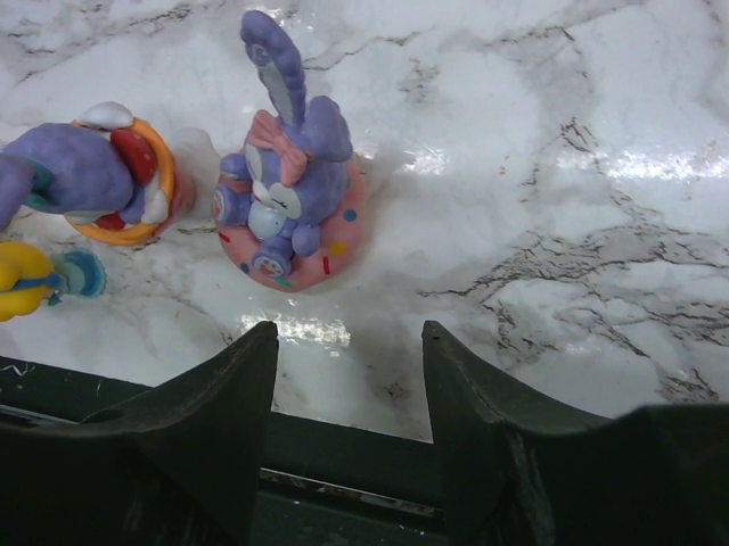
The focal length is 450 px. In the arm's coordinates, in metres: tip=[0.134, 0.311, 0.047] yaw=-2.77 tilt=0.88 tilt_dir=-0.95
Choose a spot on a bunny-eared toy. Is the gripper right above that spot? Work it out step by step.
Bunny-eared toy: at (285, 205)
Where the gripper would land: (376, 320)
Gap right in the picture ≈ -0.018 m
Gap up in the picture ≈ 0.042 m
Picture right, in the arm's axes = (cos(yaw), sin(yaw)) = (cos(-2.77), sin(-2.77)) = (-0.932, -0.363)
Picture up, in the arm's axes = (-sin(yaw), cos(yaw)) = (0.363, -0.932)
Move = gap right × picture right + gap up × picture up = -0.018 × (-0.932, -0.363) + 0.042 × (0.363, -0.932) = (0.032, -0.033) m
Target = tip + move = (0.134, 0.311) + (0.032, -0.033) = (0.166, 0.278) m
Length of the move = √(0.032² + (-0.033)²) = 0.046 m
Lined up (within 0.02 m)? 0.046 ≥ 0.02, so no
